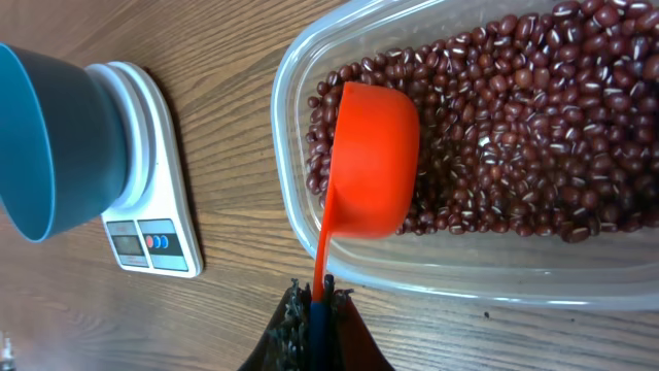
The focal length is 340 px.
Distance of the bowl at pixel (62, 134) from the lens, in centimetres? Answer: 24.1 cm
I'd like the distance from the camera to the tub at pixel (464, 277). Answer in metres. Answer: 0.123 m
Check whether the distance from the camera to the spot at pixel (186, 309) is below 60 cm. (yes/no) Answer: yes
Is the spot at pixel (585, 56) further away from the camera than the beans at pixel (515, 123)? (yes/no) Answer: no
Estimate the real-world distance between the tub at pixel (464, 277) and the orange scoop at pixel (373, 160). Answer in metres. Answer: 0.056 m
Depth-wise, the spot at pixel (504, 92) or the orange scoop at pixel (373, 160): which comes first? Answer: the orange scoop at pixel (373, 160)
